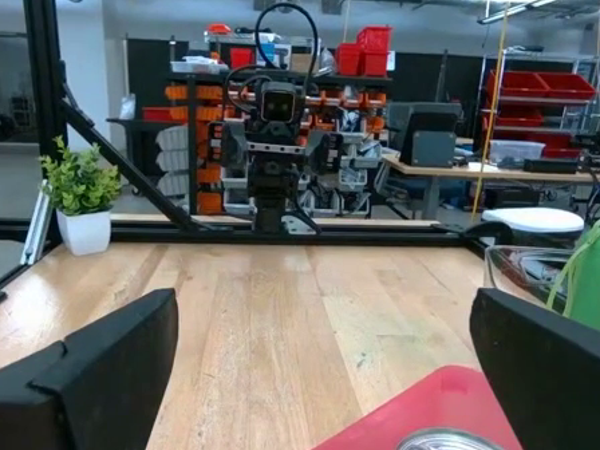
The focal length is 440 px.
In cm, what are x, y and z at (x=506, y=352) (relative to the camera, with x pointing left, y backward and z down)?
(-4.3, -9.1, 2.7)

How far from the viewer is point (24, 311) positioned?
48.6 centimetres

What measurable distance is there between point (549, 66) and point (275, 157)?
205.92 inches

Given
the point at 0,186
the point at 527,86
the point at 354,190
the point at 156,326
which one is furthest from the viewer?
the point at 527,86

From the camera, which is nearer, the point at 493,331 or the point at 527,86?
the point at 493,331

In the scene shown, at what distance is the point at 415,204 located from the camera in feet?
9.980

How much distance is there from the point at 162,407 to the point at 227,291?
0.762 ft

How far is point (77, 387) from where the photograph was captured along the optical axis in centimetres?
6.1

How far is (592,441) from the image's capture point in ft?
0.231

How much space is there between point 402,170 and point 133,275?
1.907m

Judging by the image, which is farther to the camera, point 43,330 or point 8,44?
point 8,44

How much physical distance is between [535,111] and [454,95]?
87.5 cm

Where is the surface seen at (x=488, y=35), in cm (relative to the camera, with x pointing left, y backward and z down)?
(-205.7, -483.4, -207.8)

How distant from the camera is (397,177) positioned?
3.118 meters

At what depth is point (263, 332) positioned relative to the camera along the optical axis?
47.7 cm

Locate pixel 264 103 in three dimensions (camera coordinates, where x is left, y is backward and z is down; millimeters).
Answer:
(49, -586, -164)

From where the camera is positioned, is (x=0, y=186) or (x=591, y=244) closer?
(x=591, y=244)

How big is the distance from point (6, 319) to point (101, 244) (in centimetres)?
22.1

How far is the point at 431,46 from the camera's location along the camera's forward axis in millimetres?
4808

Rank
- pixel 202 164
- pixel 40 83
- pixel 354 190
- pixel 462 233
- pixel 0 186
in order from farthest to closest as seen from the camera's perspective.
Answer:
pixel 0 186 > pixel 202 164 > pixel 354 190 > pixel 462 233 > pixel 40 83

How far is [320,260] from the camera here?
70.4 centimetres

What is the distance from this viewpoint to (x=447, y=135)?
229.3 centimetres

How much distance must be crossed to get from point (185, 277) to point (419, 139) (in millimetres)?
1918
